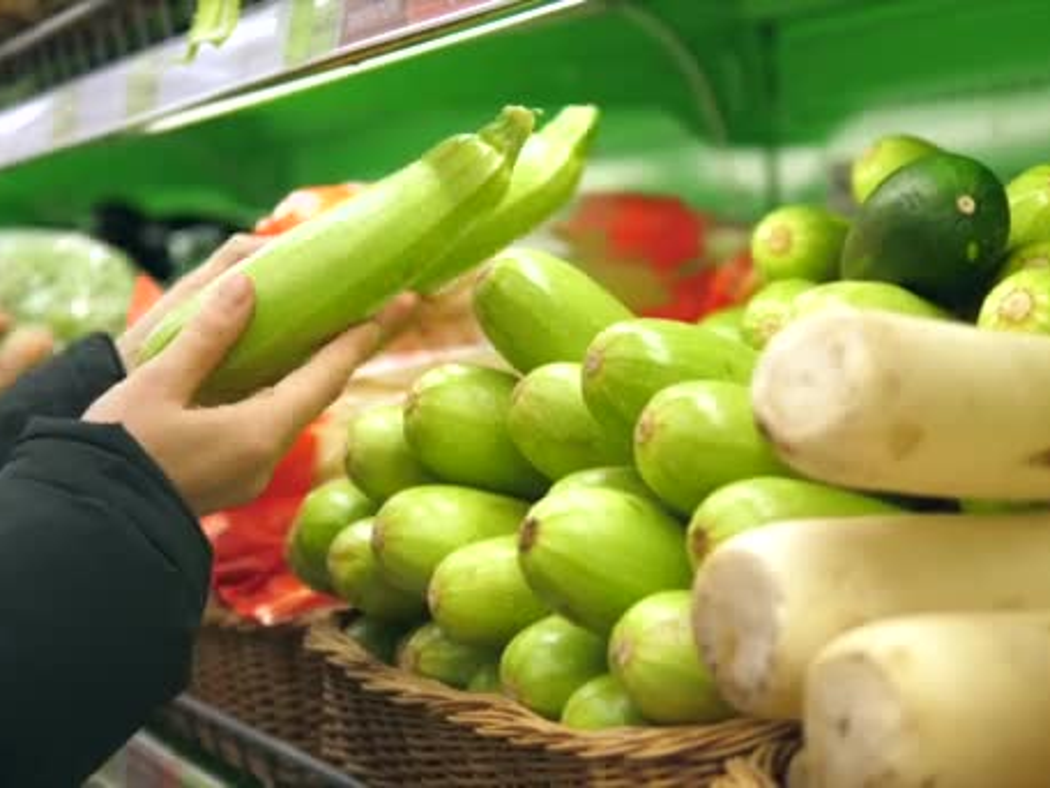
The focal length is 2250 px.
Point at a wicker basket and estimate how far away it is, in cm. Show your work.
Location: (259, 676)
Edge pixels: (201, 627), (318, 726)
Size in pixels = √((318 - 201)² + (726 - 627)²) = 153 px
Real size ≈ 8.7 cm
Depth = focal length · real size / size in pixels = 2250 · 8.7 / 153 = 127.9 cm
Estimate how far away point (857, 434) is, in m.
0.812
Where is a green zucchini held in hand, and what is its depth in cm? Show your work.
Location: (355, 254)
Edge pixels: (199, 392), (530, 125)
Size in pixels = √((530 - 199)² + (392 - 125)²) = 425 px
Real size ≈ 20.8 cm
Depth = focal length · real size / size in pixels = 2250 · 20.8 / 425 = 110.1 cm
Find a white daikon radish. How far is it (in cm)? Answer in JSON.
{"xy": [860, 586], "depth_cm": 84.9}
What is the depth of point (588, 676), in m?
1.001
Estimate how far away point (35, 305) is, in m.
1.882
